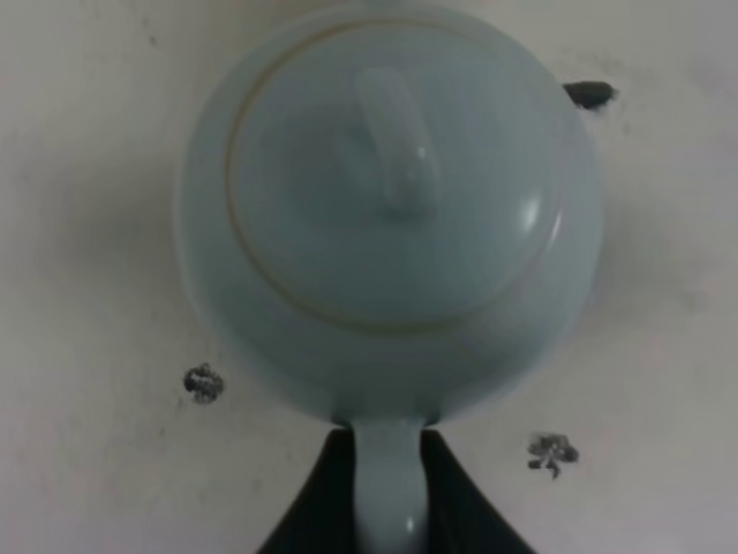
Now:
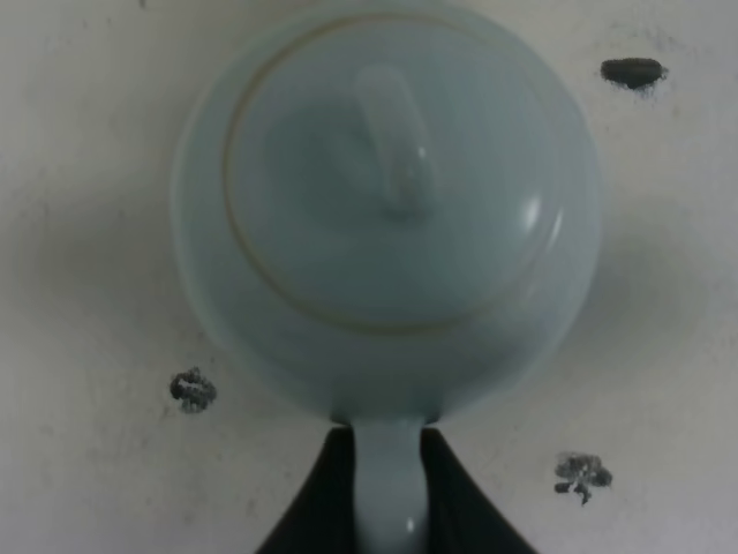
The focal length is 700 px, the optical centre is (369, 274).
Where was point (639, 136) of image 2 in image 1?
[593, 150]
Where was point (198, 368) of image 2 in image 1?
[208, 363]
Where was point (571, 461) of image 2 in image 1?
[542, 440]
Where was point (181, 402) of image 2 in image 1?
[194, 394]
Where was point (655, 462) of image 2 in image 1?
[617, 440]
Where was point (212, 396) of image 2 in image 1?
[221, 388]
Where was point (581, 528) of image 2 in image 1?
[552, 502]
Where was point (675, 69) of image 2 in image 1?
[623, 90]
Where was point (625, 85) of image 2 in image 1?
[581, 106]
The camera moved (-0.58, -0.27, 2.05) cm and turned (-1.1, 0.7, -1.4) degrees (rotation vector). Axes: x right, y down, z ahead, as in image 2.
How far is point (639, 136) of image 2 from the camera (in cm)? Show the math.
Match in image 1: (593, 150)
Lens distortion: small
With the camera's turn undone = (593, 150) rotated by (1.1, -0.7, 1.4) degrees = (587, 142)
Parallax in x = 587 - 639 = -52 px
Pixels from centre = 587 - 369 = 218 px
Depth = (focal length * move right - pixels from centre * move ahead) / parallax = (700 * (-0.58) - 218 * 2.05) / (-52) = (-406 - 446.9) / (-52) = -852.9 / (-52) = 16.4 cm
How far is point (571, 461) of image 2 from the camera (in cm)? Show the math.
Match in image 1: (542, 440)
Lens distortion: small
With the camera's turn undone = (542, 440) rotated by (1.1, -0.7, 1.4) degrees = (528, 429)
Parallax in x = 528 - 571 = -43 px
Pixels from centre = 528 - 369 = 159 px
Depth = (focal length * move right - pixels from centre * move ahead) / parallax = (700 * (-0.58) - 159 * 2.05) / (-43) = (-406 - 325.95) / (-43) = -731.95 / (-43) = 17.0 cm
